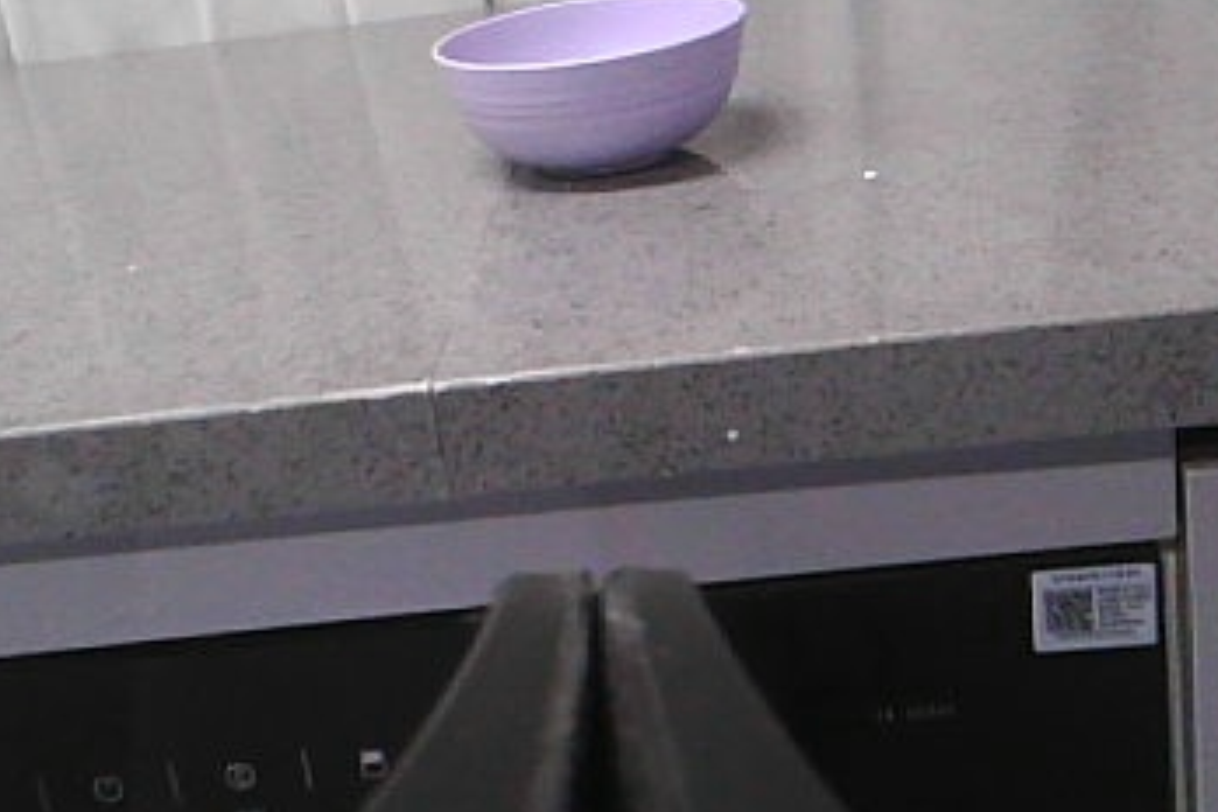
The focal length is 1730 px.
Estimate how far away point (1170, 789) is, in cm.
58.5
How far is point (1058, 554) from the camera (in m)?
0.560
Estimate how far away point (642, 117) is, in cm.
68.6
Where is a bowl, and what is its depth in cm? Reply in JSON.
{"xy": [586, 85], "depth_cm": 67.4}
